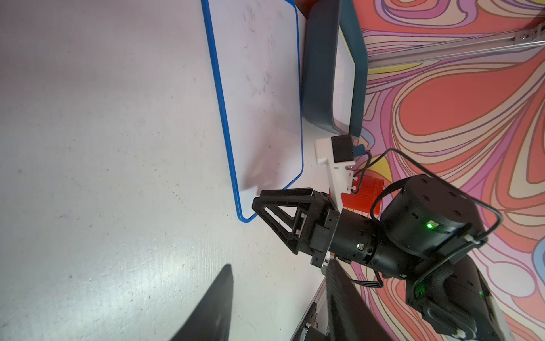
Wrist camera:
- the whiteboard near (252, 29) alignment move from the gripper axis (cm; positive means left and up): [3, 13]
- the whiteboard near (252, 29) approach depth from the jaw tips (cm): 24
